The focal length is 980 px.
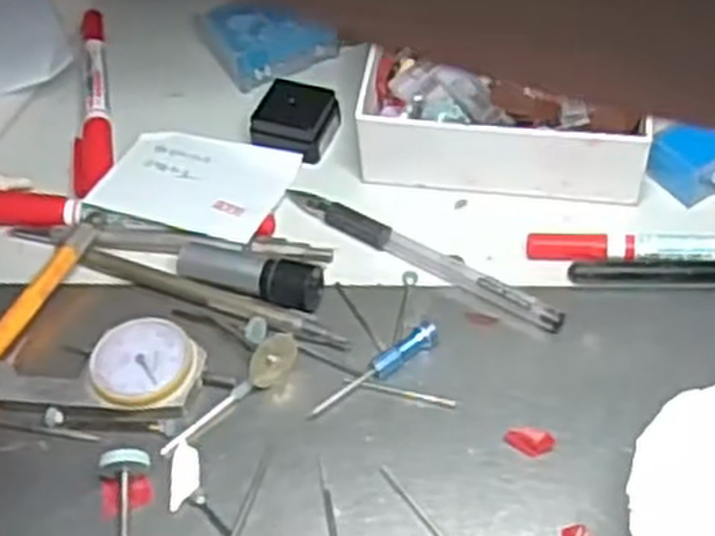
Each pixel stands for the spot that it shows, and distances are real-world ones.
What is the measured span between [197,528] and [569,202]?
8.22 inches

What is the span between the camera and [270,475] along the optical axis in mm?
353

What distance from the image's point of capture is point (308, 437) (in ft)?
1.187

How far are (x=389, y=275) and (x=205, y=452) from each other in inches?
4.19

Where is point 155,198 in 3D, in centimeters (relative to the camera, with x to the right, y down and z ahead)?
(-8.8, -3.0, 43.5)

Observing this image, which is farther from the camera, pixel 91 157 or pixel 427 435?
pixel 91 157

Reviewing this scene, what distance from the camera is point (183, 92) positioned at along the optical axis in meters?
0.492

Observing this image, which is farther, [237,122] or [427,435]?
[237,122]

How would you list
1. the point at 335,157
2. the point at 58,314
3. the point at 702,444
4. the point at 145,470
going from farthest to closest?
the point at 335,157 → the point at 58,314 → the point at 145,470 → the point at 702,444

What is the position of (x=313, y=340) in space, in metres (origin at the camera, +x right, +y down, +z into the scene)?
(-0.017, 0.028, 0.385)

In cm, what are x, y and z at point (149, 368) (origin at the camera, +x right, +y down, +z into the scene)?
(-7.7, 3.8, 37.4)

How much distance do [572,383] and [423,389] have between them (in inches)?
2.21

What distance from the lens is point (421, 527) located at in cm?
33.6

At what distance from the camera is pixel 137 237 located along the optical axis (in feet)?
1.388

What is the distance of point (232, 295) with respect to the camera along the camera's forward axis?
401 millimetres

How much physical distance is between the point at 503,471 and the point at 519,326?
0.064 m

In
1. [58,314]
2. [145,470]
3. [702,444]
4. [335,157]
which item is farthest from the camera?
[335,157]

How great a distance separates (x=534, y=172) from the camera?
1.398ft

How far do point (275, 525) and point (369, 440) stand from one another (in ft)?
0.150

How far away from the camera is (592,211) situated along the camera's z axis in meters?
0.425

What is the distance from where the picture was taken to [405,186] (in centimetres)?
44.0

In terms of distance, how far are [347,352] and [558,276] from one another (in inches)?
3.68
